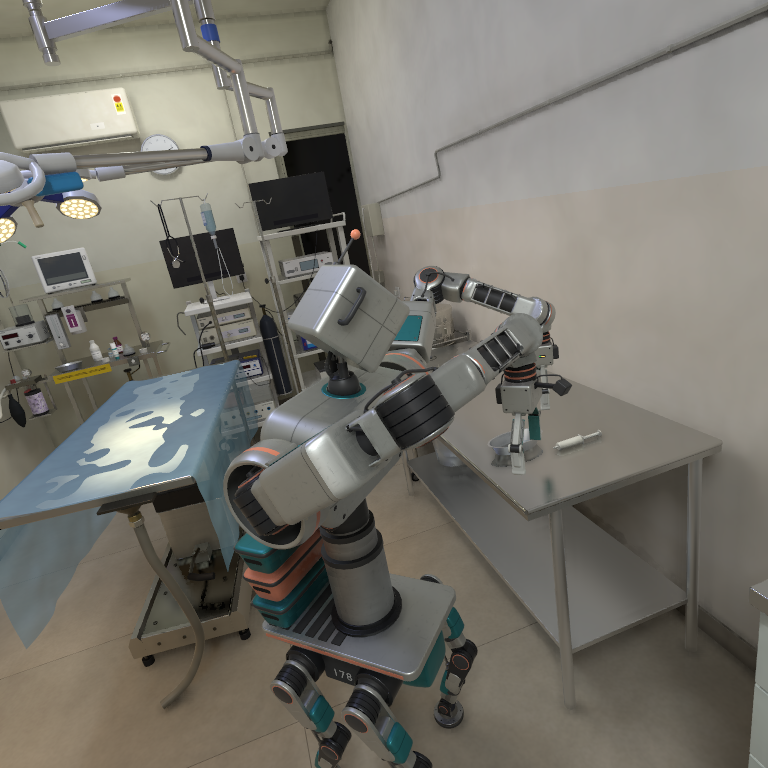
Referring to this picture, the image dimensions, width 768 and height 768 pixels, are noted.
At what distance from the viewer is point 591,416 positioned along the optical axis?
1.713 metres

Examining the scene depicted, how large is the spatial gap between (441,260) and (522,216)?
38.44 inches

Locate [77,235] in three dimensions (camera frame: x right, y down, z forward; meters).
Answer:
(-2.368, -1.147, 3.927)

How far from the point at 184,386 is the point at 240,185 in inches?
90.99

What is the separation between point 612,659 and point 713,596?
398mm

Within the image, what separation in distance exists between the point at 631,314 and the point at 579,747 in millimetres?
1352

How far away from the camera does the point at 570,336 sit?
2087 mm

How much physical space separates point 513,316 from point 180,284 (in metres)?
3.314

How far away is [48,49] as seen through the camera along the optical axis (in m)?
2.051

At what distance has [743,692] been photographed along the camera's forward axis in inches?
61.33

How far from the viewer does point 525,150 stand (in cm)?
205.2

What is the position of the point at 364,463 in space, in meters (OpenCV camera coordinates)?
(-0.030, 0.123, 0.786)

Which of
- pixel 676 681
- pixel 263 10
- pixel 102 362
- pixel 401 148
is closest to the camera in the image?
pixel 676 681

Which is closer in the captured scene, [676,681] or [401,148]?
[676,681]

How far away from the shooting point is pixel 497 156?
2255 millimetres

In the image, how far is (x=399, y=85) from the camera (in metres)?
3.059

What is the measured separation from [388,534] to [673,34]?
7.413 ft

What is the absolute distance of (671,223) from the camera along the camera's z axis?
148.4 cm

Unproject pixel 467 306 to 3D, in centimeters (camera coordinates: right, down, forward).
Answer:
(48.5, -45.0, 295.1)

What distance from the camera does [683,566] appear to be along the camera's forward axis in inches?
71.05

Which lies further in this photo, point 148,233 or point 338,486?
point 148,233

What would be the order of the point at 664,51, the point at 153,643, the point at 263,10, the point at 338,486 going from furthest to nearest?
the point at 263,10, the point at 153,643, the point at 664,51, the point at 338,486

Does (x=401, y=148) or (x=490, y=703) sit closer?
(x=490, y=703)
